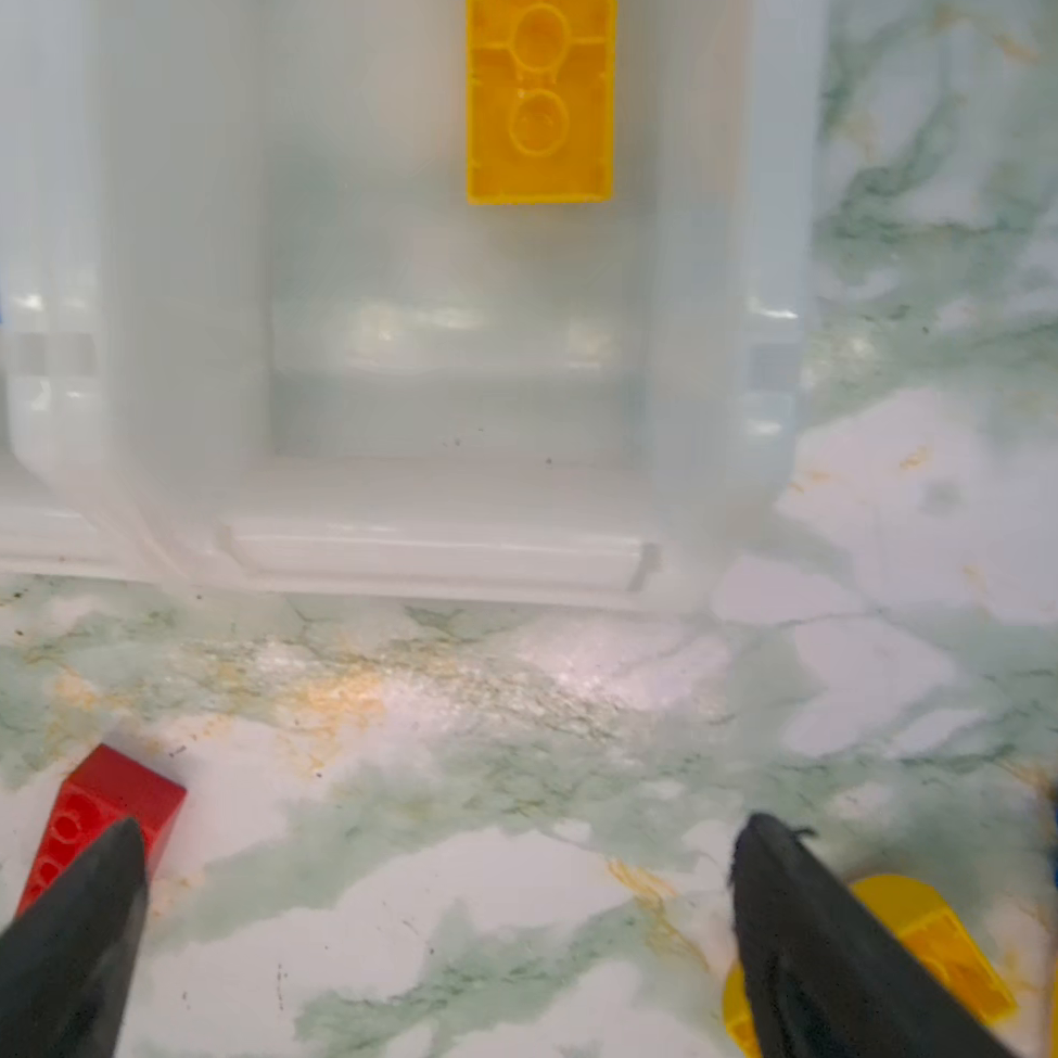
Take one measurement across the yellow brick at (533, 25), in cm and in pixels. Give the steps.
True size ≈ 3.2 cm
Edge pixels: (465, 25), (616, 27)
Apparent size = √((616 − 465)² + (27 − 25)²) = 151 px
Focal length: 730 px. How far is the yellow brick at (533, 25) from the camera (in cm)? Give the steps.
Distance from the camera = focal length × true size / apparent size = 730 × 3.2 / 151 = 15.5 cm
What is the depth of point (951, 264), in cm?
17.5
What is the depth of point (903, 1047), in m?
0.062
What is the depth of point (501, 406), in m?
0.191
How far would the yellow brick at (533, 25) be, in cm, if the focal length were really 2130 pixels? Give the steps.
Distance from the camera = focal length × true size / apparent size = 2130 × 3.2 / 151 = 45.1 cm
